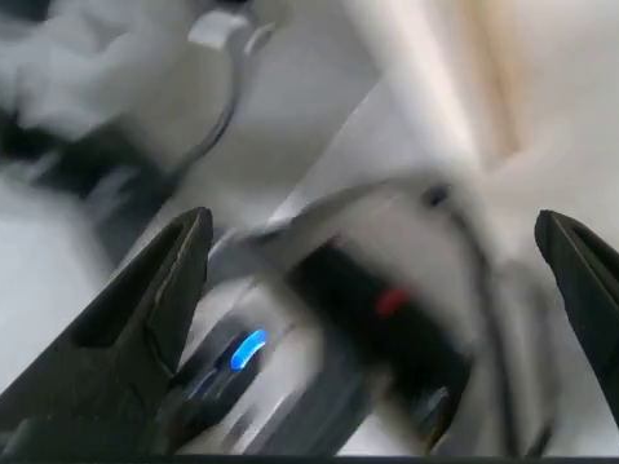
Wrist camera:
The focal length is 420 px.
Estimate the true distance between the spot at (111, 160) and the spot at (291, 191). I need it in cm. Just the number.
46.9

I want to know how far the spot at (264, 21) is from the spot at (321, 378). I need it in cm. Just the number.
57.0

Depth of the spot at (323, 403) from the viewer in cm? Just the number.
50.0

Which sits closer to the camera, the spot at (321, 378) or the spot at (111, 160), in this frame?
spot at (321, 378)

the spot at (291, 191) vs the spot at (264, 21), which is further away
spot at (291, 191)

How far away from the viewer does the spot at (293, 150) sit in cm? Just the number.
92.8

